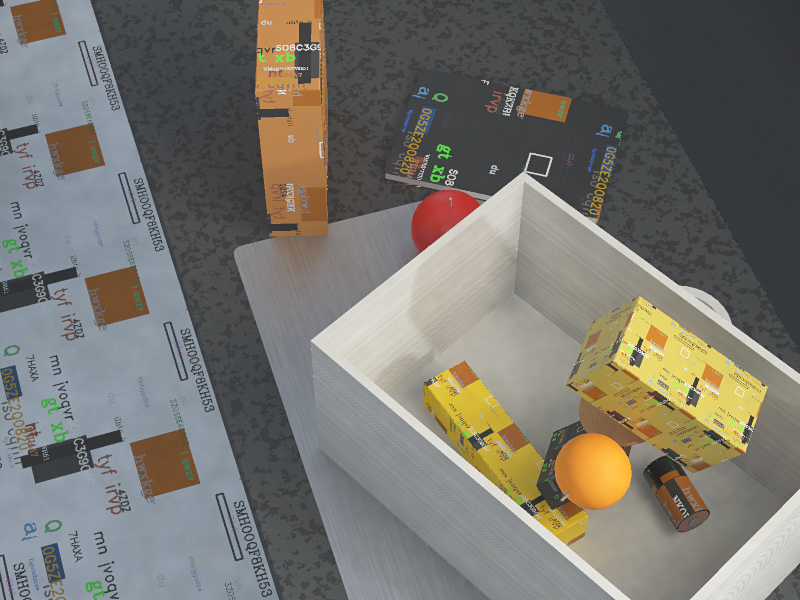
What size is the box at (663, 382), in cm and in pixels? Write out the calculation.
Physical size ≈ 15.5 cm
Edges: (588, 331), (748, 441)
Size in pixels = √((748 − 588)² + (441 − 331)²) = 194 px
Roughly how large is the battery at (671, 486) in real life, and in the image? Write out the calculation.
Physical size ≈ 6.7 cm
Edges: (655, 460), (697, 526)
Size in pixels = √((697 − 655)² + (526 − 460)²) = 78 px
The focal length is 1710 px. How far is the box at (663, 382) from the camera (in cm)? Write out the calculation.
Depth = focal length × physical size ÷ size in pixels = 1710 × 15.5 ÷ 194 = 136.6 cm
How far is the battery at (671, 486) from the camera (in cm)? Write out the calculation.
Depth = focal length × physical size ÷ size in pixels = 1710 × 6.7 ÷ 78 = 146.9 cm
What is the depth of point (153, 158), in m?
1.761
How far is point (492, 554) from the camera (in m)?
1.403
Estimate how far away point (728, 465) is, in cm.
154.0
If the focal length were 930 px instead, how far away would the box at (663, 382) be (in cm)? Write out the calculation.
Depth = focal length × physical size ÷ size in pixels = 930 × 15.5 ÷ 194 = 74.3 cm
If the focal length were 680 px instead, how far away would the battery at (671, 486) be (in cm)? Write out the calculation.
Depth = focal length × physical size ÷ size in pixels = 680 × 6.7 ÷ 78 = 58.4 cm
